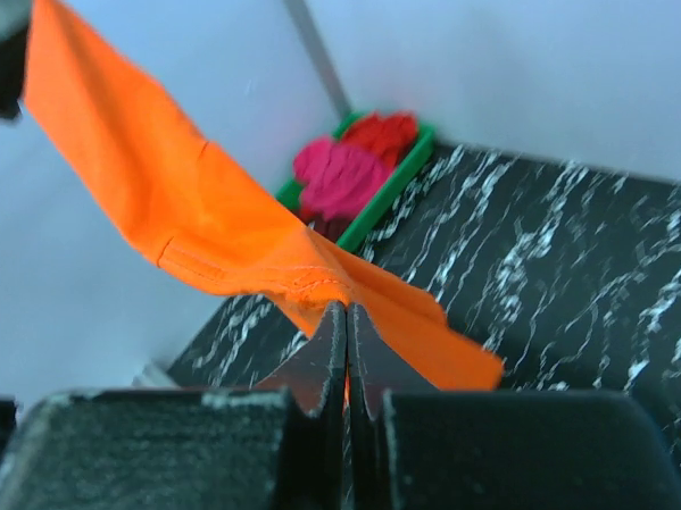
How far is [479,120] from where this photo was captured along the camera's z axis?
877mm

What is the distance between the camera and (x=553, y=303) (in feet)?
2.213

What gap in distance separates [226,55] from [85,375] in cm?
65.5

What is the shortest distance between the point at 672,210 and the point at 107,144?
791mm

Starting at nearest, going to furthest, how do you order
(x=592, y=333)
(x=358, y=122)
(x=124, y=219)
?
1. (x=124, y=219)
2. (x=592, y=333)
3. (x=358, y=122)

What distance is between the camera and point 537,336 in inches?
25.80

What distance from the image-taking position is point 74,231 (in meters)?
0.741

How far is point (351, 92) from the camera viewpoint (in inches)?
41.20

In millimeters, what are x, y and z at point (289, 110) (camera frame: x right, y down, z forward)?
(-113, -319, 985)

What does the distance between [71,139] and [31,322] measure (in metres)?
0.617

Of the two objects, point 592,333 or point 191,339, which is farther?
point 191,339

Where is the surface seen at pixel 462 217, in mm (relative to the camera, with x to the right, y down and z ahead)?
(232, -72, 843)

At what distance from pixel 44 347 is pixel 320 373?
33.58 inches

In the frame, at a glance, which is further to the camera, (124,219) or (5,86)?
(5,86)

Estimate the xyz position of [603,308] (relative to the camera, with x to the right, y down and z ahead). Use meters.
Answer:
(0.387, 0.079, 0.642)

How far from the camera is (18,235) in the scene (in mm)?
684

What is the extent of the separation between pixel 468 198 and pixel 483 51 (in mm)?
263

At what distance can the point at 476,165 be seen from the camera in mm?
909

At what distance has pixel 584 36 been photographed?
62.5 cm

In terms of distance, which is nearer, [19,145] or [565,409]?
[565,409]

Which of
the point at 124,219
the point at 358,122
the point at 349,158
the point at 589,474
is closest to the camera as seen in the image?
the point at 589,474

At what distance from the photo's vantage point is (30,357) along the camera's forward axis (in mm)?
753

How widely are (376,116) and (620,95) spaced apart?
486 millimetres
